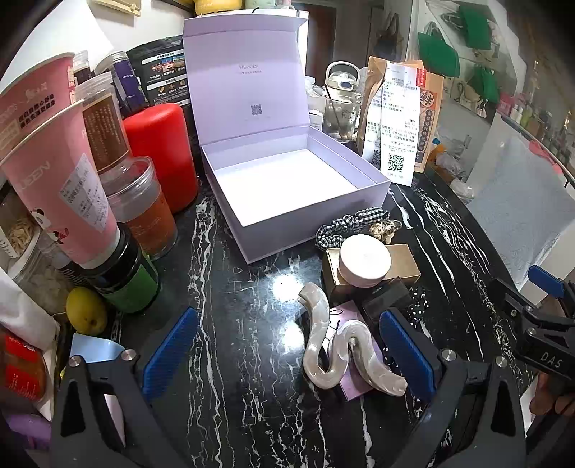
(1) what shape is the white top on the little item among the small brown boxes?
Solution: Round, like a disc
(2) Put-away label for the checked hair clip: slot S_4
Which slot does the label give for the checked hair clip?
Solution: Slot S_4
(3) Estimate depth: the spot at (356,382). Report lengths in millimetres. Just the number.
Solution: 156
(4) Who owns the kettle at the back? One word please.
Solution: Unknown
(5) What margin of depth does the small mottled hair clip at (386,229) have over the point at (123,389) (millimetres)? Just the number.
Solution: 212
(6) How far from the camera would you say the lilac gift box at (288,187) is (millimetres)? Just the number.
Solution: 344
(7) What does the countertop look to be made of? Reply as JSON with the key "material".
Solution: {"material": "polished stone, or a marble-look surface"}
